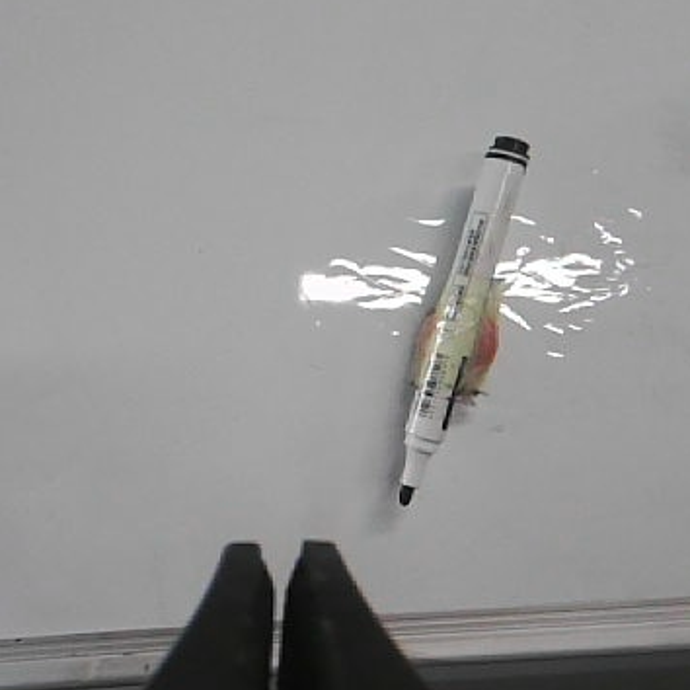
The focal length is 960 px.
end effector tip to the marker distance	239 millimeters.
